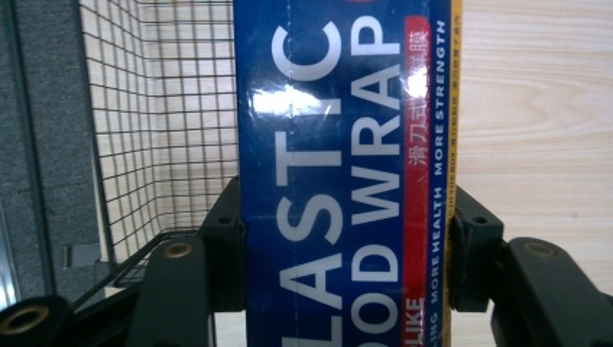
The z-distance from the camera to pixel (435, 224) is 2.8 in.
The range from the camera to pixel (372, 26) is 2.6 in.
Between pixel (93, 28) and pixel (253, 320), the more distant from the lens is pixel (93, 28).
The depth at pixel (418, 258) is 2.9 in.
Pixel (263, 181) appears at a camera distance of 2.9 in.
Measured point to point, pixel (263, 181) and pixel (435, 224) are 1.6 in apart.
Relative to the camera, pixel (99, 86) sits at a depth of 8.8 in.
Going straight from pixel (418, 258) to pixel (99, 86) covers 9.6 in.
